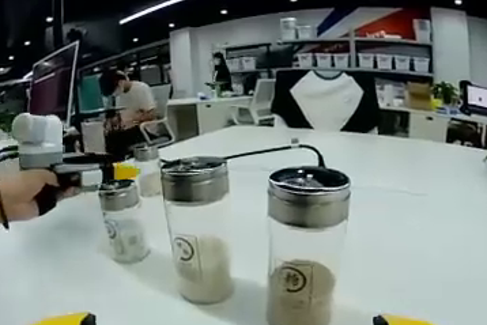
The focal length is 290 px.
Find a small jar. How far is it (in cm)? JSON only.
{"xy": [308, 197], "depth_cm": 15.8}
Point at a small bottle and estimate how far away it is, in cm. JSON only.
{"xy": [120, 197], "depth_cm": 28.1}
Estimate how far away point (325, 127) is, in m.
1.134
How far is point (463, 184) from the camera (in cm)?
46.5
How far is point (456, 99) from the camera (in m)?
2.220
